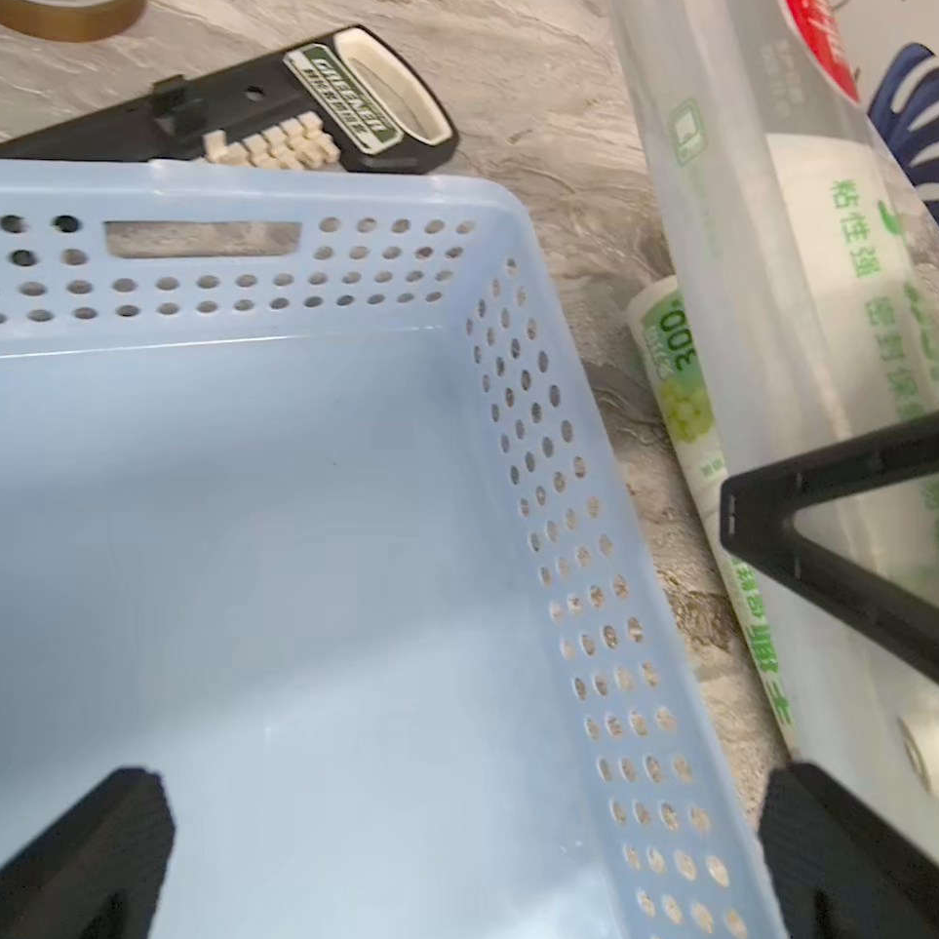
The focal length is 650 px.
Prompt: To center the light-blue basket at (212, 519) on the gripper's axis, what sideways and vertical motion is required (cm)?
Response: 10.2 centimetres to the left; 5.4 centimetres down.

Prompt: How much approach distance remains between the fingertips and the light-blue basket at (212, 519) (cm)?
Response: 15.8 centimetres.

